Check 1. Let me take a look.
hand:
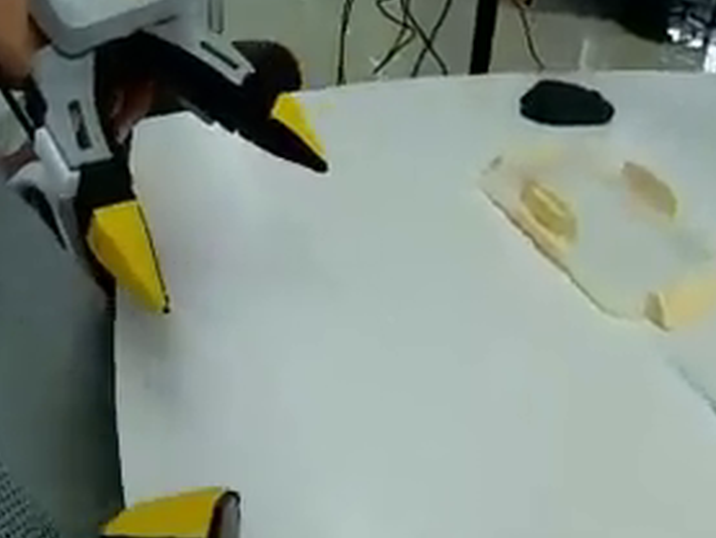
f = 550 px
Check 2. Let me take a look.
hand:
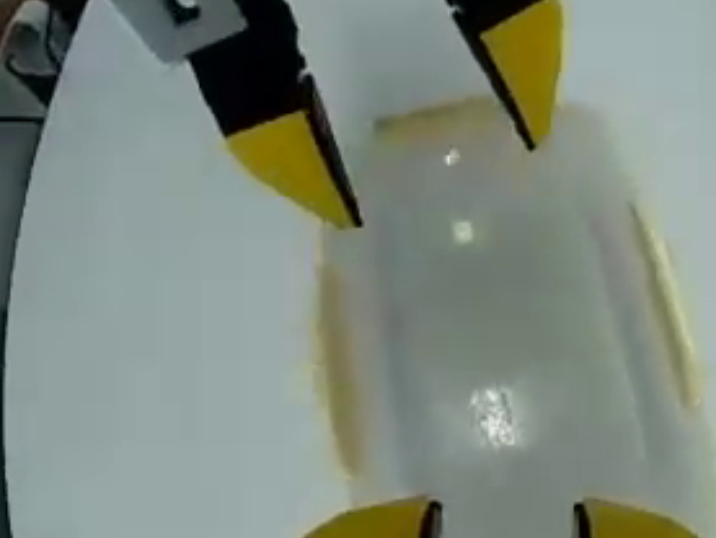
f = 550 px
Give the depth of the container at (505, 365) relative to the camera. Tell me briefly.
It's 22.6 cm away.
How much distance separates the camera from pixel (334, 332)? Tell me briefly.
Maybe 25.6 cm.
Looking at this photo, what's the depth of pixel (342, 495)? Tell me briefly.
About 22.9 cm from the camera.
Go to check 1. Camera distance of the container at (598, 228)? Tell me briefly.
That's 35.8 cm.
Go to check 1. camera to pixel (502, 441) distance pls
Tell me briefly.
About 23.3 cm from the camera.
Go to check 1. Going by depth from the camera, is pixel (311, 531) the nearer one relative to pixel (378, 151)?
Yep.
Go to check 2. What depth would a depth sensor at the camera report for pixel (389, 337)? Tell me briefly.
It's about 24.7 cm away.
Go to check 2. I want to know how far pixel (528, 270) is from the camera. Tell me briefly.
Looks like 23.7 cm.
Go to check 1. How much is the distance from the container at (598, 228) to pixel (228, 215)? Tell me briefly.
Just about 26.4 cm.
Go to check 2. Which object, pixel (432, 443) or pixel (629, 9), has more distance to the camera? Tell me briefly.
Probably pixel (629, 9).
